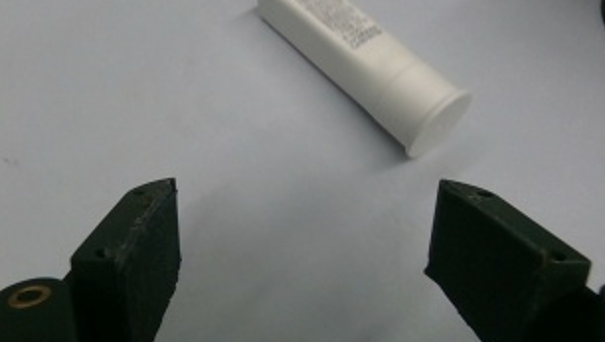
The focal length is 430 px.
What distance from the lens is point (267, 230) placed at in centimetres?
14.0

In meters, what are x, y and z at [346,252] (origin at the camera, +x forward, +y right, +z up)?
(0.138, 0.014, -0.026)

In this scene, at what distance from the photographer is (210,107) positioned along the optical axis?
0.533 feet

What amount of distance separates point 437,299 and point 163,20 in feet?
0.51

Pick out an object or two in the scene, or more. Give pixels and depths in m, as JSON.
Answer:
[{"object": "white tube", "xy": [364, 54], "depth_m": 0.146}]

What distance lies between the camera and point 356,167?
152 mm

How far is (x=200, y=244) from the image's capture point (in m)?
0.14

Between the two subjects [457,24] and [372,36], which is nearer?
[372,36]

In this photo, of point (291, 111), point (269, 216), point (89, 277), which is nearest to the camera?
point (89, 277)

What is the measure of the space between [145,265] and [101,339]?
0.53 inches

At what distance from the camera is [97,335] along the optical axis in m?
0.07

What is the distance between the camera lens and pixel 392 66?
142 millimetres

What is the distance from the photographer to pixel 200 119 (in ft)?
0.52

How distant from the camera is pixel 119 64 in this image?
0.17m

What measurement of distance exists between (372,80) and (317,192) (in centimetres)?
4.2

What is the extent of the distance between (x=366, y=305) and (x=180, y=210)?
0.07 m

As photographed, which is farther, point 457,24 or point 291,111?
point 457,24

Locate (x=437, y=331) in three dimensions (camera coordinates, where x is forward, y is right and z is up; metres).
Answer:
(0.128, 0.039, -0.047)
